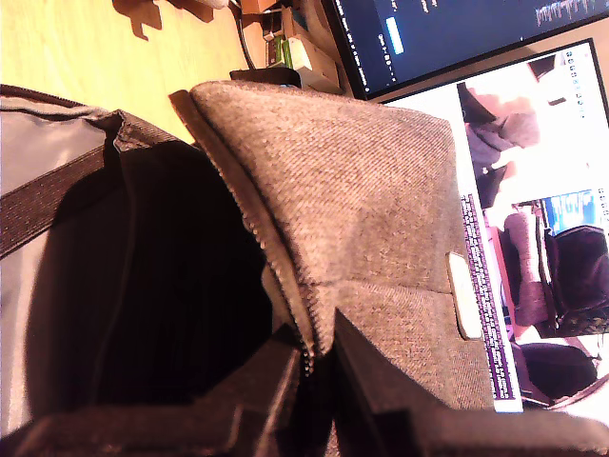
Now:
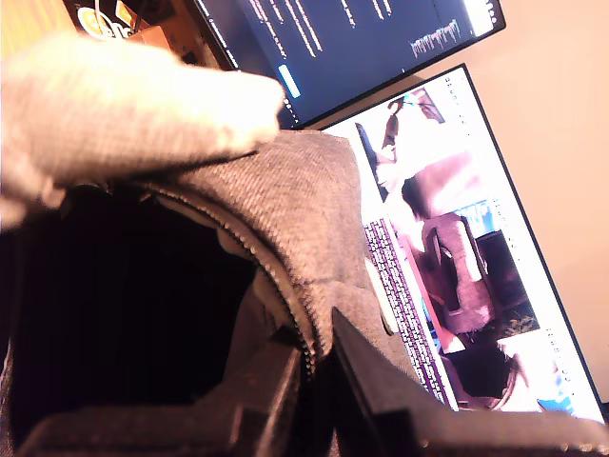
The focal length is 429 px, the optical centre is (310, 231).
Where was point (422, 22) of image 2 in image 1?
out of view
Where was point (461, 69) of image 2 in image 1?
[586, 45]
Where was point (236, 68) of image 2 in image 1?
[341, 16]
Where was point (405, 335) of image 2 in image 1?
[477, 316]
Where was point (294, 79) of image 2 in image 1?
[400, 34]
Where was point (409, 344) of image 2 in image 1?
[480, 325]
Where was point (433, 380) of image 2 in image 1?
[499, 365]
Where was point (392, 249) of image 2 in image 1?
[476, 228]
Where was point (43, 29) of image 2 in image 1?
out of view
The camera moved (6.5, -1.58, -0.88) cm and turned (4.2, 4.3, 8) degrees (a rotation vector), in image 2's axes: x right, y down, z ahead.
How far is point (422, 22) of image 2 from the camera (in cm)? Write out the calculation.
Match in image 1: out of view, so can't triangulate
Depth by eye ~ 55.9 cm
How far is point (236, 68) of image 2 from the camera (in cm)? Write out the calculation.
Match in image 1: (341, 16)
Lens distortion: small
Corrected for the turn = (341, 16) rotated by (-4.2, -4.3, -8) degrees = (281, 54)
Disparity in x = 281 - 236 = 45 px
Pixels from centre = 281 - 310 = -29 px
Depth = (focal length * move right - pixels from centre * move ahead) / disparity = (429 * 6.5 - (-29) * (-0.88)) / 45 = (2788.5 - 25.52) / 45 = 2762.98 / 45 = 61.4 cm
